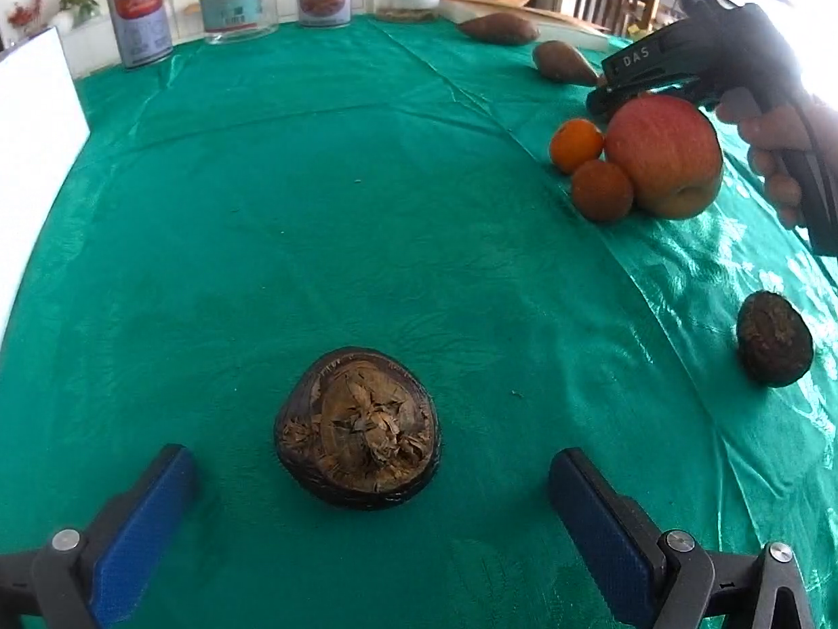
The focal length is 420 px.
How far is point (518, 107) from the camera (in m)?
0.248
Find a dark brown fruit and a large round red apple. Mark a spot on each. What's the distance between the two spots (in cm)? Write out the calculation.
Dark brown fruit: at (356, 434), depth: about 9.0 cm
Large round red apple: at (657, 137), depth: about 14.4 cm
Offset in the image plane: about 17.4 cm
Depth offset = 14.4 - 9.0 = 5.4 cm
Straight-line distance = sqrt(offset in the image plane^2 + depth offset^2) = sqrt(17.4^2 + 5.4^2) = 18.2 cm
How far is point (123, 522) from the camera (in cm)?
7.0
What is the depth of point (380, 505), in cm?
9.3
